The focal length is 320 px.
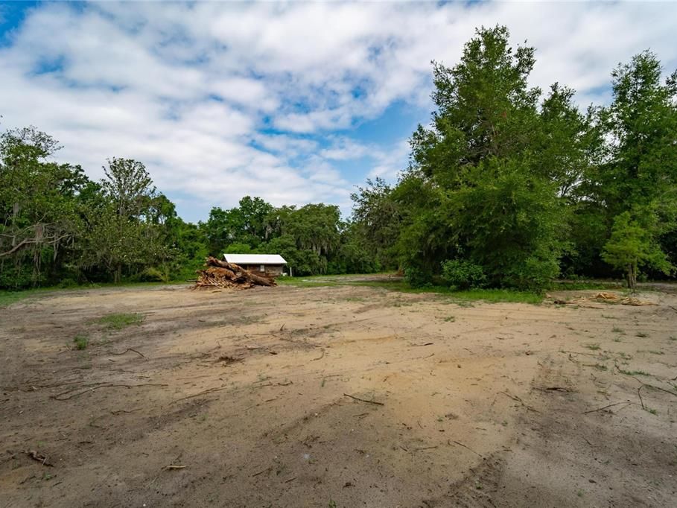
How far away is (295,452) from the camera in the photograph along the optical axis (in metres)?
2.80

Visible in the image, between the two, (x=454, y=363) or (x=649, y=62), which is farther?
(x=649, y=62)

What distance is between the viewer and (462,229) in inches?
652

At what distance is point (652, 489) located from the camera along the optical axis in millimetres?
2291

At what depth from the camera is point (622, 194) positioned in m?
17.6

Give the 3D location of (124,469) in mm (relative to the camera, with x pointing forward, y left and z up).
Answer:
(2590, 1716, -1727)

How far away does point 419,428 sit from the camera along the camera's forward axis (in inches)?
124

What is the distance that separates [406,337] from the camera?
6958mm

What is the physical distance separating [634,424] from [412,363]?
2617mm

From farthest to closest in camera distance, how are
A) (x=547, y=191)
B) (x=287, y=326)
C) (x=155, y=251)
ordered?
(x=155, y=251) → (x=547, y=191) → (x=287, y=326)

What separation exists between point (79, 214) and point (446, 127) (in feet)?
99.4

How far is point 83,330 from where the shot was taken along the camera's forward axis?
823 centimetres

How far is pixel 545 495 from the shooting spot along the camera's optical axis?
225 cm

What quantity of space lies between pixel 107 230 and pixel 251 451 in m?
31.1

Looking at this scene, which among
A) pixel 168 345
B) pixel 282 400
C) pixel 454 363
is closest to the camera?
pixel 282 400

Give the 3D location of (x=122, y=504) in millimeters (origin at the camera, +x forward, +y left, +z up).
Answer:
(2214, 1477, -1716)

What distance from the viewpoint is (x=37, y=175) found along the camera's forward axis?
13.2 meters

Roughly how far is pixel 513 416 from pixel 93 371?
5.90m

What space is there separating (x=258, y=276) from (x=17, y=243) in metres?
17.2

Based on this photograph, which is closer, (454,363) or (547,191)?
(454,363)

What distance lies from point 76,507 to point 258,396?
193 cm

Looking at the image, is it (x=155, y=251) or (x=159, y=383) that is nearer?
(x=159, y=383)

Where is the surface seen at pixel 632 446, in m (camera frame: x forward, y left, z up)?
(2.80, -2.56, -1.68)
